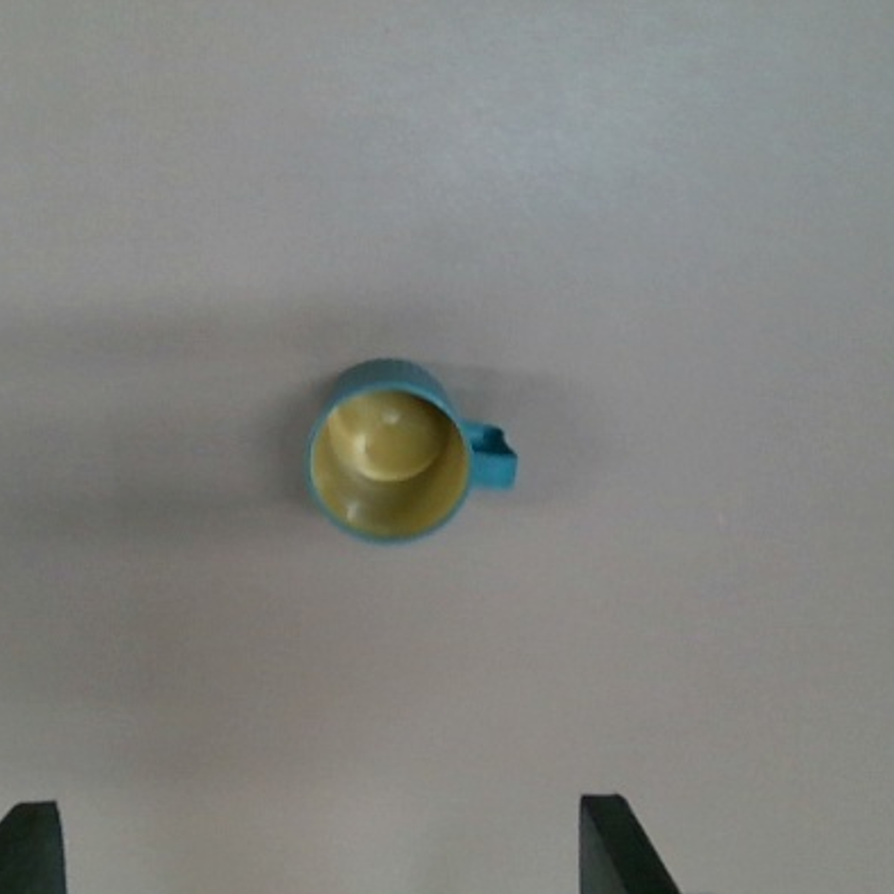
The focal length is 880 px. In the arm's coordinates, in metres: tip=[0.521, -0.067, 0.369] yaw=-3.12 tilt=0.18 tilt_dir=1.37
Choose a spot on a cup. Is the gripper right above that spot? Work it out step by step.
Cup: at (398, 461)
Going straight down, the gripper lands at: (379, 417)
Offset right in the picture: about 0.010 m
Offset up in the picture: about -0.026 m
Picture right, in the arm's axes = (cos(yaw), sin(yaw)) = (cos(-3.12), sin(-3.12)) = (-1.000, -0.022)
Picture up, in the arm's axes = (-sin(yaw), cos(yaw)) = (0.022, -1.000)
Move = offset right * picture right + offset up * picture up = 0.010 * (-1.000, -0.022) + (-0.026) * (0.022, -1.000) = (-0.011, 0.026) m
Target = tip + move = (0.521, -0.067) + (-0.011, 0.026) = (0.510, -0.041) m
Distance to move = sqrt((-0.011)^2 + 0.026^2) = 0.028 m
Lined up (within 0.02 m)? 0.028 >= 0.02, so no
